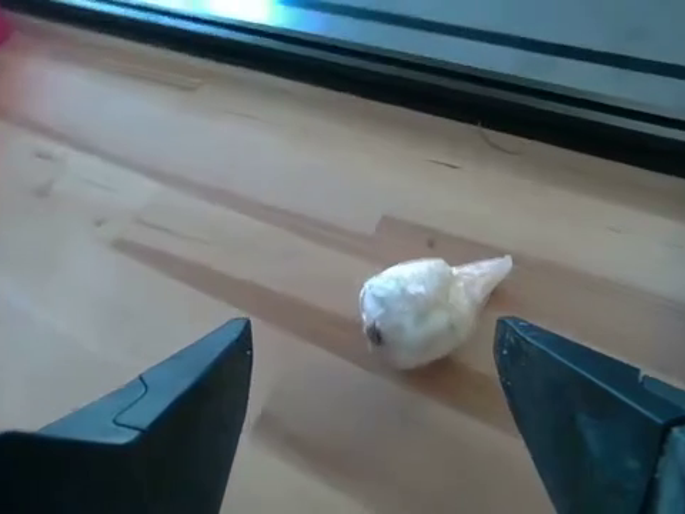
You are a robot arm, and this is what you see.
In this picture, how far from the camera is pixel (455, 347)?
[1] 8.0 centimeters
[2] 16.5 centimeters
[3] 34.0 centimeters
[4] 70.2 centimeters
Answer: [2]
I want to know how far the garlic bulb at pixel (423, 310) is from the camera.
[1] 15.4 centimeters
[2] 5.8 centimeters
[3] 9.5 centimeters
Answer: [1]
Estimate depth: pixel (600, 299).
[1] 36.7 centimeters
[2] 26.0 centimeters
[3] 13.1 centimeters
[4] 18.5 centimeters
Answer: [4]
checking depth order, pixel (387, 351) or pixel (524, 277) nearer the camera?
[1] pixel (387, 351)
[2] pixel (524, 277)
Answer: [1]
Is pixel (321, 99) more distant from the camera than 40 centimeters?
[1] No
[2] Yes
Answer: [1]
